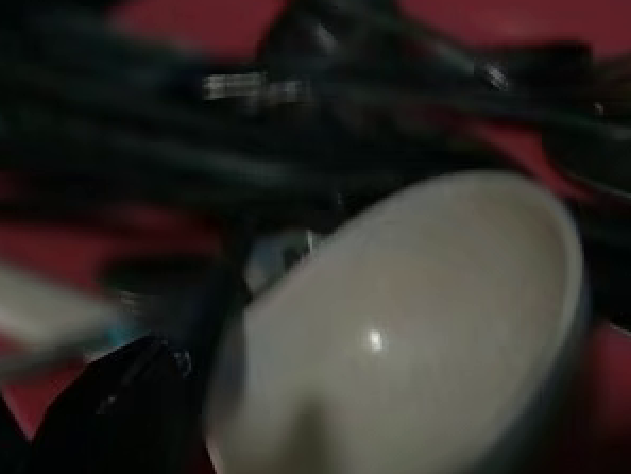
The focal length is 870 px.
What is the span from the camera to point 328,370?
0.142 m

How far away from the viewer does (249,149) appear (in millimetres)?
180

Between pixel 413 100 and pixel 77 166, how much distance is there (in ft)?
0.262

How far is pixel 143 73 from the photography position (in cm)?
20.2

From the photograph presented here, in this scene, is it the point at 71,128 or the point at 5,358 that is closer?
the point at 5,358

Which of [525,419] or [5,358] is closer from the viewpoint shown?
[525,419]

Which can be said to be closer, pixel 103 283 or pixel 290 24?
pixel 103 283

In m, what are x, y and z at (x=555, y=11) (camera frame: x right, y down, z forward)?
(0.070, -0.066, 0.250)

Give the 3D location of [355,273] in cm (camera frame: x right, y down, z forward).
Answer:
(0.7, 0.6, 15.6)

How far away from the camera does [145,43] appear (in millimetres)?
212

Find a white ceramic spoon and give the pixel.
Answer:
(400, 351)

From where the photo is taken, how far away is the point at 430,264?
0.154 meters

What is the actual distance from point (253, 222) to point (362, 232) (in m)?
0.023

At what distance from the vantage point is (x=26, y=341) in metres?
0.153

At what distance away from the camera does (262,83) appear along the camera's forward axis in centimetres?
20.3

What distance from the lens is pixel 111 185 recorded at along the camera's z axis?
0.186 m

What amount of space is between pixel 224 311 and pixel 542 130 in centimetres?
10.2

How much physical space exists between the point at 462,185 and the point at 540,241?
0.021 metres
